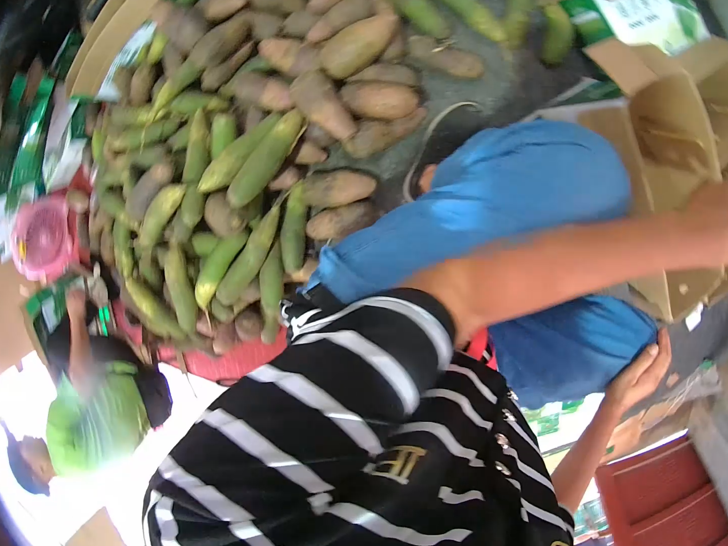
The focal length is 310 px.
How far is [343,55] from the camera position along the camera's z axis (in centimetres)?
44.3

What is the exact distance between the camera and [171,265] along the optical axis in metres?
0.590

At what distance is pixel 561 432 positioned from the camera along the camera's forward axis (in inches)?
34.86

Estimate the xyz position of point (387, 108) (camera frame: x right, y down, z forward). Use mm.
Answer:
(32, -278, 473)

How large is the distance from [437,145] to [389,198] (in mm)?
156

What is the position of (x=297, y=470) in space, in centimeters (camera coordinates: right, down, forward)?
(-3.4, 9.0, 11.9)

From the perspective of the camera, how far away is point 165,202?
0.532m

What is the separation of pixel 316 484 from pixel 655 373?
43.4cm

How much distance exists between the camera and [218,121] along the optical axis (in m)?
0.516

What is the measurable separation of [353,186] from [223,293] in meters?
0.353

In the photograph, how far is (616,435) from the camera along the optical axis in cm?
95.5

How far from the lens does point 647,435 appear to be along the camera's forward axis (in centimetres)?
92.2

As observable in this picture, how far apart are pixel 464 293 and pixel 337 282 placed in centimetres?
18.7

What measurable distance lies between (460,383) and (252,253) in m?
0.506

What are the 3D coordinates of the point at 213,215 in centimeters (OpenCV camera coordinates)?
(-29.7, -10.8, 55.0)

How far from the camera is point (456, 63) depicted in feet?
1.540

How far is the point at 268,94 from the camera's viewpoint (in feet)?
1.723
